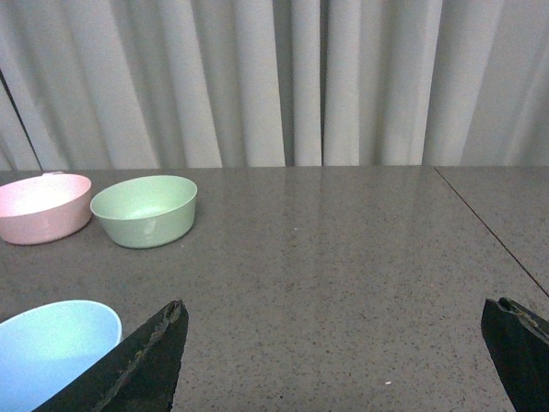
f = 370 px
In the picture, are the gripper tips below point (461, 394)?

no

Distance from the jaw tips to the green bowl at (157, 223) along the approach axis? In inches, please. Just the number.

10.1

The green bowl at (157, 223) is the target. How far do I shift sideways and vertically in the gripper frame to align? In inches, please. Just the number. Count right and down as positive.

(-6.1, 4.8)

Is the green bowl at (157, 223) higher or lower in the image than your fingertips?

higher

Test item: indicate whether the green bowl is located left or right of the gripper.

left

